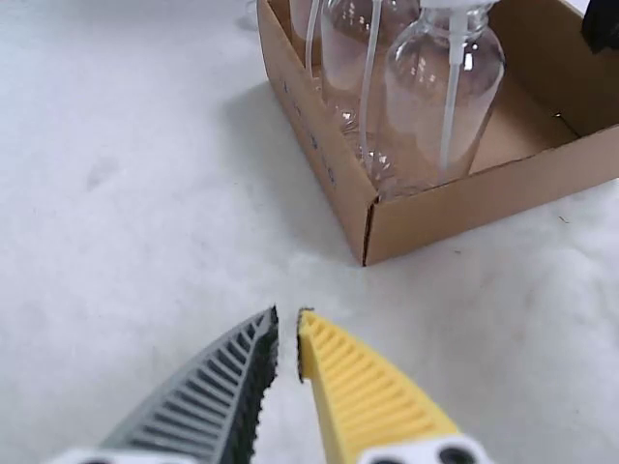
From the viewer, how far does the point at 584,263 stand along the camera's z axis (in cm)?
22.7

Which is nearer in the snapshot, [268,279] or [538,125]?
[268,279]

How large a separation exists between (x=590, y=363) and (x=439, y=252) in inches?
3.28

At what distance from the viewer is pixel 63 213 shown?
25.1 cm

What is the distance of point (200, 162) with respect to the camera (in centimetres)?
27.2

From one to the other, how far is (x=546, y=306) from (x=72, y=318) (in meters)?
0.232

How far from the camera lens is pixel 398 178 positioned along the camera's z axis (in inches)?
9.87

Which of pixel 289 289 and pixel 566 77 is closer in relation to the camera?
pixel 289 289

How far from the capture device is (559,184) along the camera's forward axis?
238 mm

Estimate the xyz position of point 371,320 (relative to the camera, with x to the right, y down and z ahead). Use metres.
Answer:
(0.030, 0.042, 0.212)

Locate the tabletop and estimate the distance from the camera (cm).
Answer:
[117,193], 25.8 cm

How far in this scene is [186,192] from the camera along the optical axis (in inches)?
10.17

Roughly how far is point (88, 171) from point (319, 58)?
6.77 inches

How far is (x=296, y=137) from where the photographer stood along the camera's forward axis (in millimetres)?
282

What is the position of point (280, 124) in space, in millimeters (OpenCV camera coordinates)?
(-20, -72, 288)

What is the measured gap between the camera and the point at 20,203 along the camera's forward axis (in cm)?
25.5

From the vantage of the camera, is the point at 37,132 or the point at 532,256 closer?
the point at 532,256

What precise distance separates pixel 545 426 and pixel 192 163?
0.230 m
